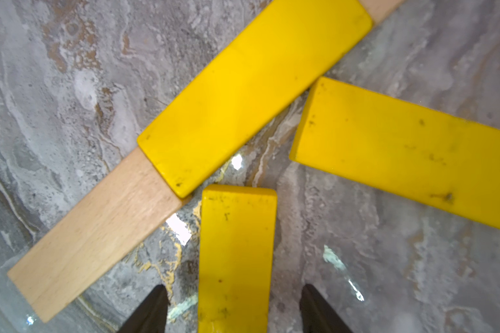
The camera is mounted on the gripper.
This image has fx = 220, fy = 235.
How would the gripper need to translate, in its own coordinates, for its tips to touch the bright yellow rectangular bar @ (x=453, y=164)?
75 mm right, 57 mm up and 6 mm forward from the fingertips.

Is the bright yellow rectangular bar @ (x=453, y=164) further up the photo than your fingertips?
Yes.

